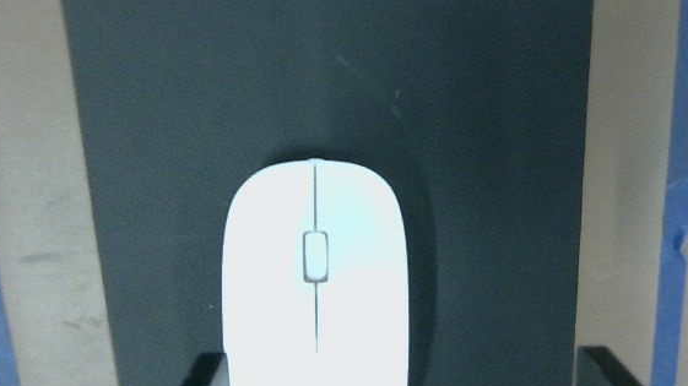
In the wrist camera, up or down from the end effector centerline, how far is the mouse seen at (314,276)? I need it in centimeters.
Up: 2.2 centimeters
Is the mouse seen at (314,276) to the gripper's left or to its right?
Left
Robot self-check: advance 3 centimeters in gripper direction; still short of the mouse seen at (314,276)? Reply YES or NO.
NO
